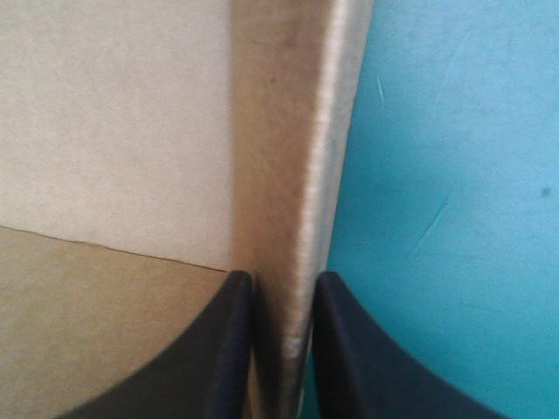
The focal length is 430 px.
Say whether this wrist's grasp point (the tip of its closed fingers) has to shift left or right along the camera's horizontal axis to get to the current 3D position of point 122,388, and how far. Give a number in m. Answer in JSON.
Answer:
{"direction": "left", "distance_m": 0.025}

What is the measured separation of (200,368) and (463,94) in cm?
14.2

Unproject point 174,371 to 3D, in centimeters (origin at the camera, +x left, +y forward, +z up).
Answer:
(1.7, 7.2, -3.0)

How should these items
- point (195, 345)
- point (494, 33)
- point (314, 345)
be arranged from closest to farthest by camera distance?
point (195, 345) < point (314, 345) < point (494, 33)

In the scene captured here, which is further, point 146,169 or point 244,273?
point 146,169

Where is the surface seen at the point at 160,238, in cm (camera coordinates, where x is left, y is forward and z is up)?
(5.4, 19.6, -2.2)

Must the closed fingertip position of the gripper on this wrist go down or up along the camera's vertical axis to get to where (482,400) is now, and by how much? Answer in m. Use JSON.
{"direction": "down", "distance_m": 0.061}

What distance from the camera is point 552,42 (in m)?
0.156

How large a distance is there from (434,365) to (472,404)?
144mm

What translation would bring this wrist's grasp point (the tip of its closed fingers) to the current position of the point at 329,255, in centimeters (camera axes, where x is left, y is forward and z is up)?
(-2.1, 7.0, 0.3)

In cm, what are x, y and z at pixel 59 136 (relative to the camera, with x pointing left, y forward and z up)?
(9.9, 19.8, 2.4)

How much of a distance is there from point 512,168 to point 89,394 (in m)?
0.170

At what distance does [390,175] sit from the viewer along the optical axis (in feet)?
0.588

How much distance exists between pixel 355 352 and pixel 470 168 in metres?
0.117

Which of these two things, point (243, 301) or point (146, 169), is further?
point (146, 169)

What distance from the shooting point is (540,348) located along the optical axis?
182mm

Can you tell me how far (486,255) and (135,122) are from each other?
0.517 feet

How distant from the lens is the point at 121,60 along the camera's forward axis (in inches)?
7.35

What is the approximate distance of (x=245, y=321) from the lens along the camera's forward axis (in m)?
0.099

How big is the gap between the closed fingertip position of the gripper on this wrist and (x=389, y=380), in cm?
5.4

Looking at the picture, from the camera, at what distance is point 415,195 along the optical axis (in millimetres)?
179

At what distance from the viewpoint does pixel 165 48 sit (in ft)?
0.581

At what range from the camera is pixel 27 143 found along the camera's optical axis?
200mm

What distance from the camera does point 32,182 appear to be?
0.202 m

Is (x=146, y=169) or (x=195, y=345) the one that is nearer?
(x=195, y=345)

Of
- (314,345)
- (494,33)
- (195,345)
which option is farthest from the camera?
(494,33)

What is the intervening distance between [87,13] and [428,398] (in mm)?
190
